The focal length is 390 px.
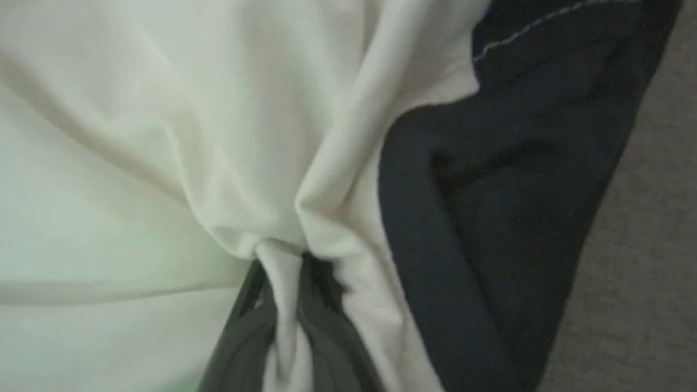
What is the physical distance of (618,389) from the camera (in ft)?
0.318

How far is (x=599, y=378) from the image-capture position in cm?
9.9

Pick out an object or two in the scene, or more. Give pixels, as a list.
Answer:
- garment (79, 124)

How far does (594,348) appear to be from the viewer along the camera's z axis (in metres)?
0.102

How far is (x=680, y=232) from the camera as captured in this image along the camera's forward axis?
0.348ft

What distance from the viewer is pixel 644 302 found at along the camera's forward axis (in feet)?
0.338

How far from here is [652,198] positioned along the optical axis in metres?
0.110

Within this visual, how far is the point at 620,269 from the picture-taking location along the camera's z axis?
106 mm

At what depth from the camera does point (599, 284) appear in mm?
106
